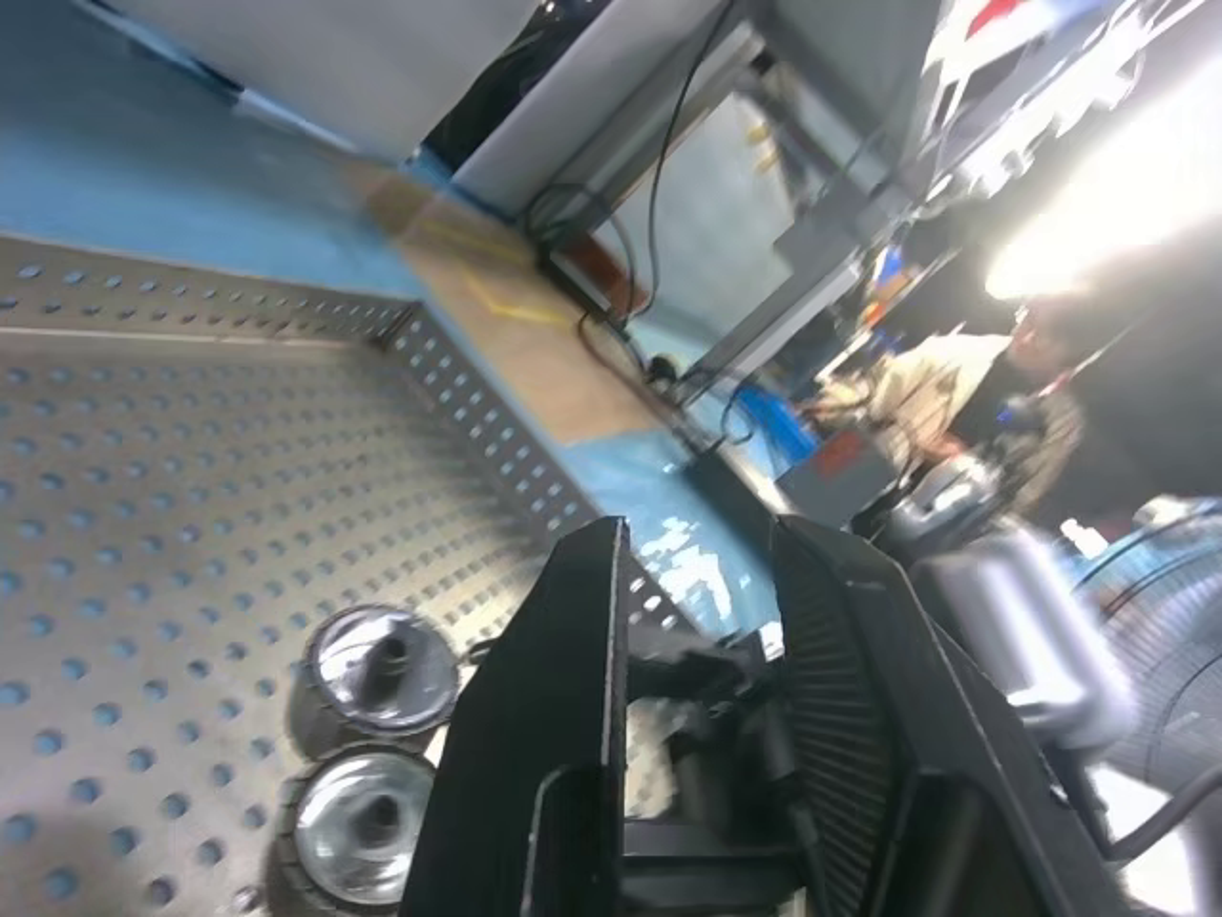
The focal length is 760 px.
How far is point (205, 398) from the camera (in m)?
0.296
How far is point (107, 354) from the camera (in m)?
0.273
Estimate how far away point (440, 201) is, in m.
0.798
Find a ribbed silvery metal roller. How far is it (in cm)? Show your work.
Pixel: (379, 673)
Opposite edges: (295, 685), (457, 673)
Apparent span = sqrt((457 - 295)^2 + (685 - 673)^2) = 162 px
Physical span: about 3.9 cm
Depth = focal length * physical span / apparent span = 760 * 3.9 / 162 = 18.3 cm
